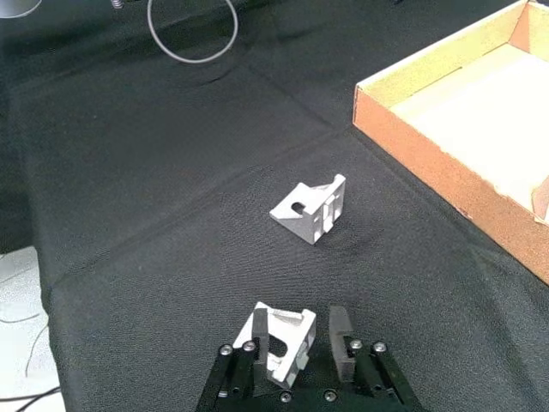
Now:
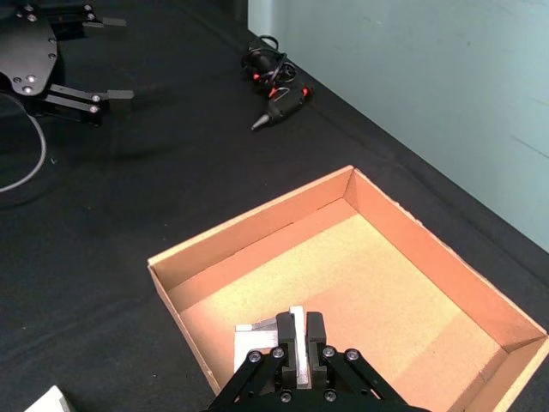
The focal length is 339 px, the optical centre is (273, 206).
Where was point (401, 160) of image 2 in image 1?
out of view
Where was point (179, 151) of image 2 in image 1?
[332, 27]
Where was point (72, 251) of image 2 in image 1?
[271, 105]
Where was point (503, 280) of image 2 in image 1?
out of view
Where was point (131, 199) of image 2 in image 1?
[305, 66]
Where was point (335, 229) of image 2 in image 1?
[507, 69]
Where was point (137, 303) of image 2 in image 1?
[340, 134]
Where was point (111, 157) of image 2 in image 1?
[275, 39]
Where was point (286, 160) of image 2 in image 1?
[437, 22]
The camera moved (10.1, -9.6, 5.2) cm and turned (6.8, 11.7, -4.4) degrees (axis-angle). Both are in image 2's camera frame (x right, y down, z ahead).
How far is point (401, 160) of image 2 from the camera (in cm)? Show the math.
Same point in image 1: out of view, so can't triangulate
Estimated depth ≈ 40.0 cm
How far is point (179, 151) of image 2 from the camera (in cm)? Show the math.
Same point in image 1: (332, 27)
Lens distortion: small
Corrected for the turn = (332, 27) rotated by (-6.8, -11.7, 4.4) degrees = (272, 80)
Parallax in x = 272 - 179 = 93 px
Pixels from centre = 272 - 273 = -1 px
Depth = (focal length × move right - pixels from centre × move ahead) / parallax = (339 × 10.1 - (-1) × 5.2) / 93 = (3423.9 - (-5.2)) / 93 = 3429.1 / 93 = 36.9 cm
